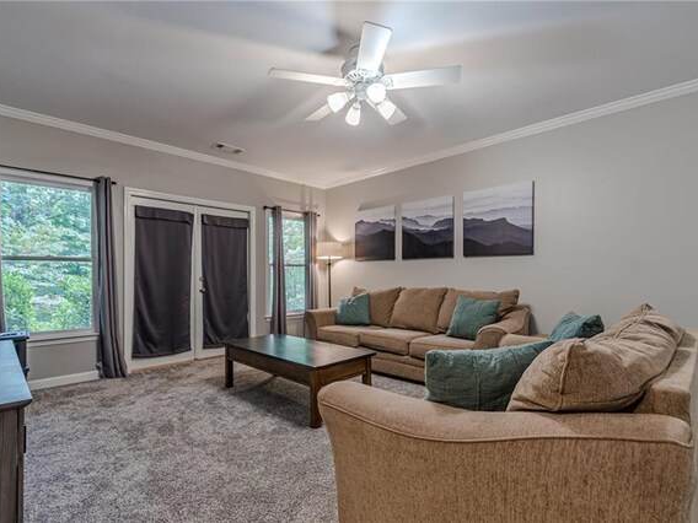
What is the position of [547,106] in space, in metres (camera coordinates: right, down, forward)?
(1.82, -1.42, 3.33)

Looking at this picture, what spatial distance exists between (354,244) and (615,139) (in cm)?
335

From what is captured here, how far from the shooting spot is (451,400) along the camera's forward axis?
1.16m

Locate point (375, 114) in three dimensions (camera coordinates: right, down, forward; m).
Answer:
(0.25, -1.42, 3.49)

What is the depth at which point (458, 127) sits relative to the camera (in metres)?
3.75

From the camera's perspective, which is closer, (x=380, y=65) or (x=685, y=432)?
(x=685, y=432)

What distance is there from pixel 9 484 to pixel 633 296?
4.08m

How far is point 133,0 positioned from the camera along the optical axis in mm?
2030

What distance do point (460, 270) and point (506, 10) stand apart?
2767 mm

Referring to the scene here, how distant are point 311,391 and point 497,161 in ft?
10.4

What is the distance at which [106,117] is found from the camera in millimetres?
3506

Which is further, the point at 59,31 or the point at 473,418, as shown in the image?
the point at 59,31

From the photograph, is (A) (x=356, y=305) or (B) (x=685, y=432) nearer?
(B) (x=685, y=432)

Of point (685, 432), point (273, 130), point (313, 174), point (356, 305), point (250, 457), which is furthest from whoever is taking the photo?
point (313, 174)

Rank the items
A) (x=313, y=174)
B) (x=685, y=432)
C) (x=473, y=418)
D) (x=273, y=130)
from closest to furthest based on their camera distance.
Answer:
(x=685, y=432), (x=473, y=418), (x=273, y=130), (x=313, y=174)

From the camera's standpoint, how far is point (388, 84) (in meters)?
2.46

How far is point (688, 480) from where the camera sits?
0.74 meters

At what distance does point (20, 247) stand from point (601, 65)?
17.1 ft

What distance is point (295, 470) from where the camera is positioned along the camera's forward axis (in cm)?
201

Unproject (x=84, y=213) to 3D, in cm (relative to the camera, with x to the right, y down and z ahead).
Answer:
(-283, -52, 383)

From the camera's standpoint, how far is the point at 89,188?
384cm

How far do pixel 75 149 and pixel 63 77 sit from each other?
112cm

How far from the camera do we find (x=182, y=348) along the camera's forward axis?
174 inches
